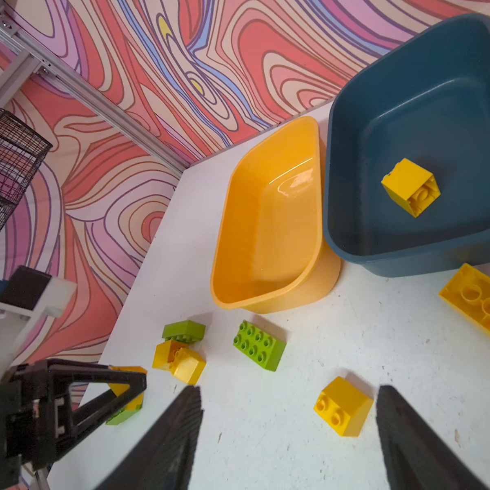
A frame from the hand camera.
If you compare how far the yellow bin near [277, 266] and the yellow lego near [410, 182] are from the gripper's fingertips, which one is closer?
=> The yellow lego
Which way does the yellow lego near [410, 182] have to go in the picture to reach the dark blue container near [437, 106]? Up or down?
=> Up
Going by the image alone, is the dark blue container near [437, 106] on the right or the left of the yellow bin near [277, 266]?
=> Right
